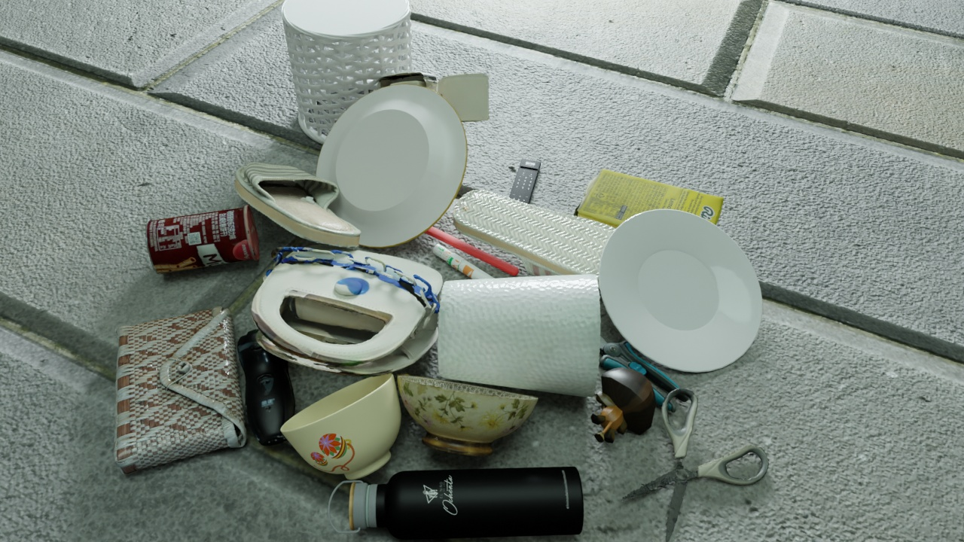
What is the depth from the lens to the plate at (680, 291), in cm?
83.1
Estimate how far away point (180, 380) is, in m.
0.71
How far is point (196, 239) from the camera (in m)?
0.83
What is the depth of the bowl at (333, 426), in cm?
67.6
